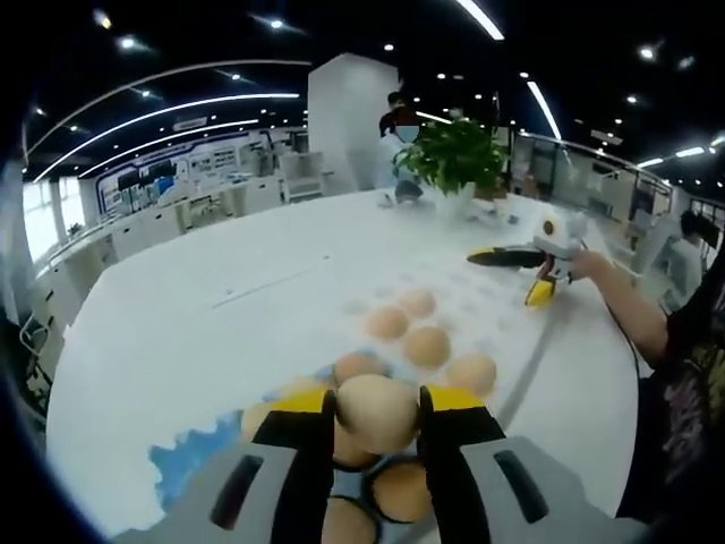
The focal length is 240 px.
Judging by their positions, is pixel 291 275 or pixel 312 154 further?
pixel 312 154

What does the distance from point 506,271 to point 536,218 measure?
0.76 m

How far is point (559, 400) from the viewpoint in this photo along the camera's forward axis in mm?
170

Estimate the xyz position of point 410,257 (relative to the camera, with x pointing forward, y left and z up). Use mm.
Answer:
(474, -78, 37)

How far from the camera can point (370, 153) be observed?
171.5 cm

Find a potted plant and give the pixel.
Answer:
(453,159)

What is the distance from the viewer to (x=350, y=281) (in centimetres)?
39.6

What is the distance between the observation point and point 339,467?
113 mm

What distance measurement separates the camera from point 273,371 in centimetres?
22.8

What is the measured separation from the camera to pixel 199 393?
18.6 cm

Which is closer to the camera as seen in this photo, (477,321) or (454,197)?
(477,321)

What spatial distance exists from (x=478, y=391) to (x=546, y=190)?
6269 millimetres

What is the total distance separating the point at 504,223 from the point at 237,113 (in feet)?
19.55

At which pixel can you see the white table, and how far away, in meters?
(170,329), 0.268 meters

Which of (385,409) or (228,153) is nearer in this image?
(385,409)

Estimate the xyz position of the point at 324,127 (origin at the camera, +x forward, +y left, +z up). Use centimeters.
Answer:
(297.7, 68.9, 217.9)

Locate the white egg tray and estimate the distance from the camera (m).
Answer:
(499,304), 0.284 m

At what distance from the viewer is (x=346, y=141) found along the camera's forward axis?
2.78 metres

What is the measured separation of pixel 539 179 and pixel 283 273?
20.520 feet

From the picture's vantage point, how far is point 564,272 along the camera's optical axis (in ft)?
0.85
